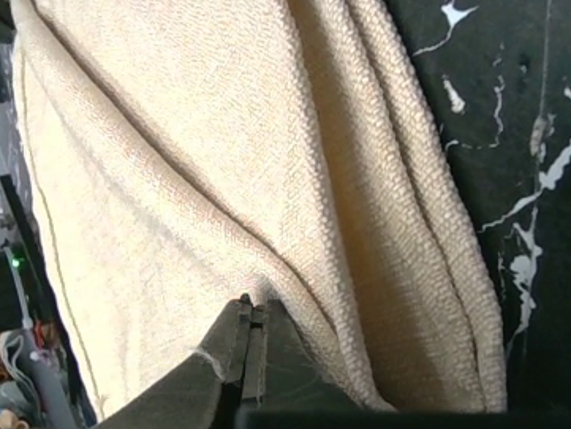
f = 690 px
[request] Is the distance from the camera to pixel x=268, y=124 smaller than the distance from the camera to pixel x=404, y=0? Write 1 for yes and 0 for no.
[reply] 0
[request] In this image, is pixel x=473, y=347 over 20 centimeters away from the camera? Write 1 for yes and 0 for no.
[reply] 0
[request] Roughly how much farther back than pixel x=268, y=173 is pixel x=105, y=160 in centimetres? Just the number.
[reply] 7.3
